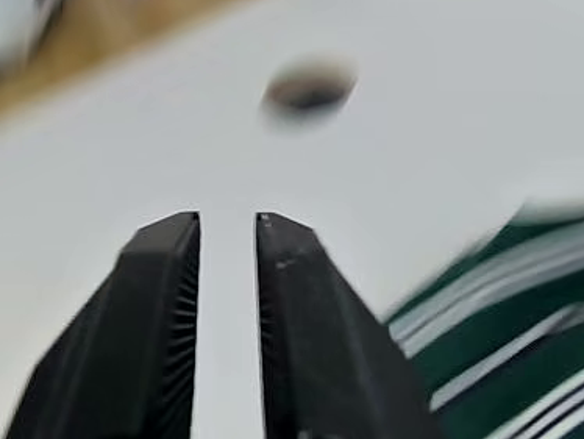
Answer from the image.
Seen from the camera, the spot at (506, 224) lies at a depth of 18.7 centimeters.
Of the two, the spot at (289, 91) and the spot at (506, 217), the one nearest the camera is the spot at (506, 217).
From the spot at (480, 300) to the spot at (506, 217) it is 3.9 centimeters.
